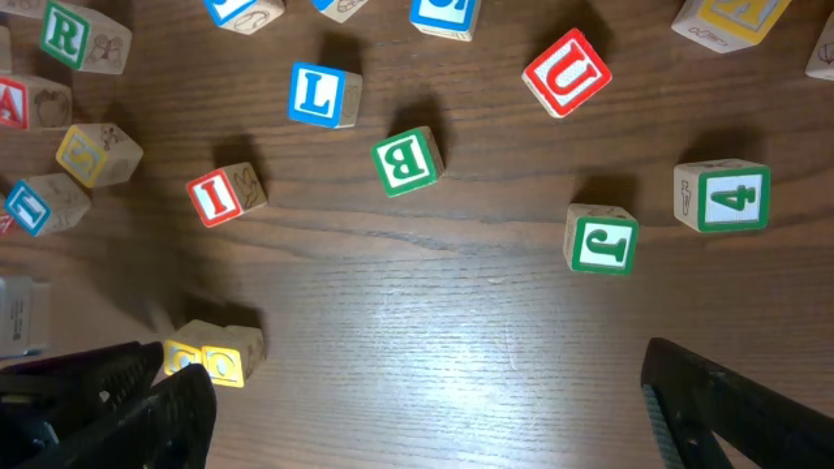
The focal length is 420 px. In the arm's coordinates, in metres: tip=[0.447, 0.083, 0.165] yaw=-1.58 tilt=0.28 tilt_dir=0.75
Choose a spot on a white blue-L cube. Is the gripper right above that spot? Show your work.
White blue-L cube: at (326, 89)
Where the gripper would land: (469, 227)
Gap right in the picture: about -0.075 m
Gap up in the picture: about 0.079 m
Picture right, in the arm's axes = (cos(yaw), sin(yaw)) = (cos(-1.58), sin(-1.58)) = (-0.009, -1.000)
Picture up, in the arm's axes = (-sin(yaw), cos(yaw)) = (1.000, -0.009)
Move = gap right * picture right + gap up * picture up = -0.075 * (-0.009, -1.000) + 0.079 * (1.000, -0.009) = (0.080, 0.074) m
New position = tip + move = (0.447, 0.083) + (0.080, 0.074) = (0.527, 0.157) m
Distance to move = sqrt(0.080^2 + 0.074^2) = 0.109 m
Lined up (within 0.02 m)? 0.109 >= 0.02, so no
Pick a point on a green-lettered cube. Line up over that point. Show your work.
Green-lettered cube: at (722, 188)
Where the gripper would land: (469, 227)
Gap right in the picture: about 0.121 m
Gap up in the picture: about 0.032 m
Picture right, in the arm's axes = (cos(yaw), sin(yaw)) = (cos(-1.58), sin(-1.58)) = (-0.009, -1.000)
Picture up, in the arm's axes = (-sin(yaw), cos(yaw)) = (1.000, -0.009)
Move = gap right * picture right + gap up * picture up = 0.121 * (-0.009, -1.000) + 0.032 * (1.000, -0.009) = (0.031, -0.121) m
New position = tip + move = (0.447, 0.083) + (0.031, -0.121) = (0.478, -0.038) m
Distance to move = sqrt(0.031^2 + (-0.121)^2) = 0.125 m
Lined up already (within 0.02 m)? 0.125 >= 0.02, so no
